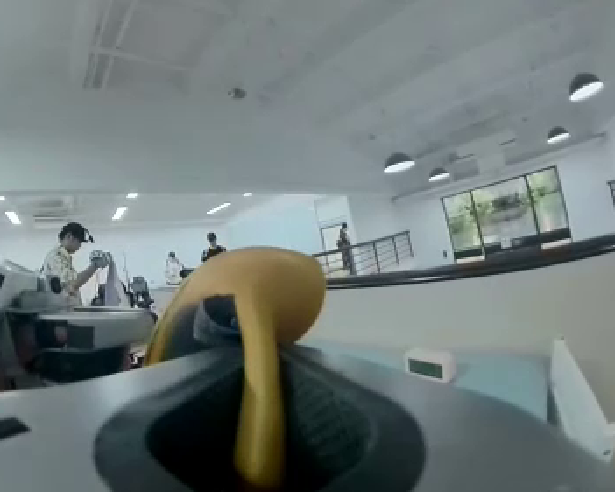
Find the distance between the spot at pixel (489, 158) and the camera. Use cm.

537.0 cm

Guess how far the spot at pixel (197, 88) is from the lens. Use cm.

296.2 cm

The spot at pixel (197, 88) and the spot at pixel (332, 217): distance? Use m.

3.732 m

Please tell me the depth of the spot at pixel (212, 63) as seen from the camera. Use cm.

261.1 cm

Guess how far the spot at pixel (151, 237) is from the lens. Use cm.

485.4 cm

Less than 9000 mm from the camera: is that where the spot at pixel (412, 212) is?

yes

